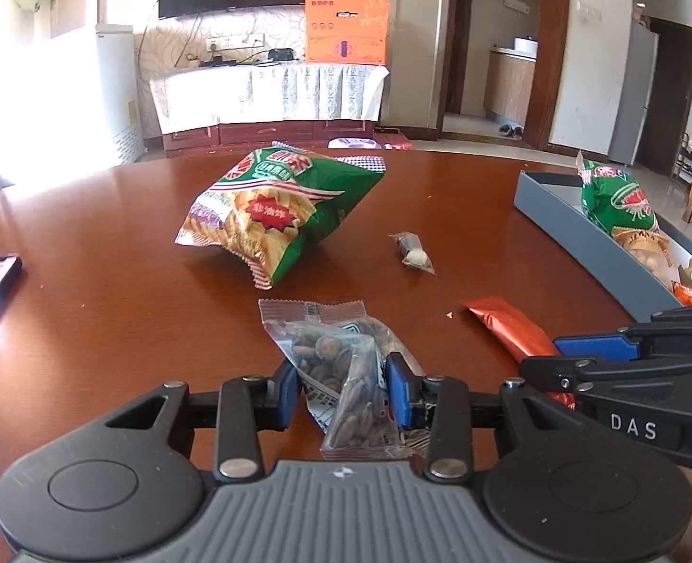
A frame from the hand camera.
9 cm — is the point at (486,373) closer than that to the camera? Nope.
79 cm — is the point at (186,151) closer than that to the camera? Nope.
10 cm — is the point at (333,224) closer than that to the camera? Nope.
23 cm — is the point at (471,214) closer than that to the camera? Nope.
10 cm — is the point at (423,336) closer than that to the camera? Nope.
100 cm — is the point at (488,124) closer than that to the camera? Nope.
